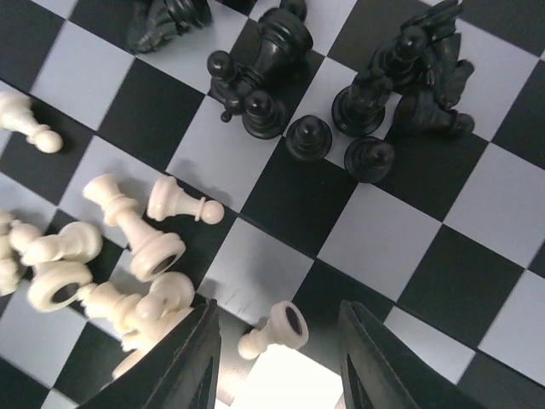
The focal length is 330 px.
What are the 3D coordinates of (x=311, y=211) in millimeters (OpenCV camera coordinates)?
(15, 2, 117)

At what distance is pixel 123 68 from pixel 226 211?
0.218 ft

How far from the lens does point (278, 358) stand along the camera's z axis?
0.12 m

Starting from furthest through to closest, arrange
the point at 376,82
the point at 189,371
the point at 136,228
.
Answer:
the point at 136,228 → the point at 376,82 → the point at 189,371

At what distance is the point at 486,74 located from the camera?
111mm

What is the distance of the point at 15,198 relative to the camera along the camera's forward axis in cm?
12.9

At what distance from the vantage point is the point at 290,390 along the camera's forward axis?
0.389ft

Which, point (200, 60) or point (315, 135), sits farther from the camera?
point (200, 60)

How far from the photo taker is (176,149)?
122mm

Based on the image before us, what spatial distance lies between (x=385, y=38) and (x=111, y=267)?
12.8 centimetres

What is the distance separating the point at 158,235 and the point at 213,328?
0.128 ft

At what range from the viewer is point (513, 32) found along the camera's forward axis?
11.0 cm

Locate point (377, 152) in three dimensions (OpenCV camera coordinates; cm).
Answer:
(3.0, -1.5, 9.2)

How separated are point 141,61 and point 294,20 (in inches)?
2.34

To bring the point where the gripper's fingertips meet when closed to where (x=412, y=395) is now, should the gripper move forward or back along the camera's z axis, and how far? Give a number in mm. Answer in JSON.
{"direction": "back", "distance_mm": 45}

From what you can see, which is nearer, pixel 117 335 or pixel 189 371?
pixel 189 371

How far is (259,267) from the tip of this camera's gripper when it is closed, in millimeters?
27

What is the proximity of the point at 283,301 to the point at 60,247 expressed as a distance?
7.7 centimetres

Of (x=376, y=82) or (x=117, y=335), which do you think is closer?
(x=376, y=82)

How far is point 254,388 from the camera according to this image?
0.393 ft

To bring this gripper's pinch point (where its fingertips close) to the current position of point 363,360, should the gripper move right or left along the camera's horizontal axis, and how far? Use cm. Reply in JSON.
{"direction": "right", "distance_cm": 1.7}

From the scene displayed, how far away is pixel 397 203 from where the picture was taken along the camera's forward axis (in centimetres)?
11.4

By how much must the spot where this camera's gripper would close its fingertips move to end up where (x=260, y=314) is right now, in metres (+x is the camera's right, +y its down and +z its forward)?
(-0.006, 0.006, 0.024)

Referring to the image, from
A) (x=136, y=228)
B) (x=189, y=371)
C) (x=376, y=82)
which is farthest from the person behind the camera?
(x=136, y=228)

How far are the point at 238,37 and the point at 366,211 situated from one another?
0.08 m

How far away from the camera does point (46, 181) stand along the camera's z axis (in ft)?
0.42

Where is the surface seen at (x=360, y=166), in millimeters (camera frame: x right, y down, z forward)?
(29, -12, 107)
